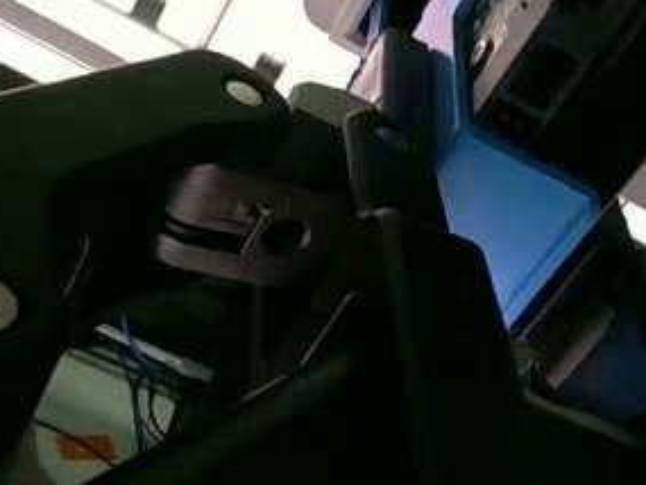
Prompt: In this image, which is closer: the point at 82,116 or the point at 121,363? Tell me briefly.
Response: The point at 82,116 is closer.

Prompt: In this image, which is closer: the point at 309,73 or the point at 302,218? Tell me briefly.
Response: The point at 302,218 is closer.

Prompt: In this image, which is closer: the point at 261,284 or the point at 10,431? Tell me briefly.
Response: The point at 10,431 is closer.

Prompt: Is the point at 332,125 less than 55 millimetres away from where the picture was taken?
Response: Nope

Prompt: If you stretched a string from the point at 309,73 straight to the point at 261,284, how long would it be in millimeters? Roughly is fine. Tell me briefly.
Response: My estimate is 179 millimetres.

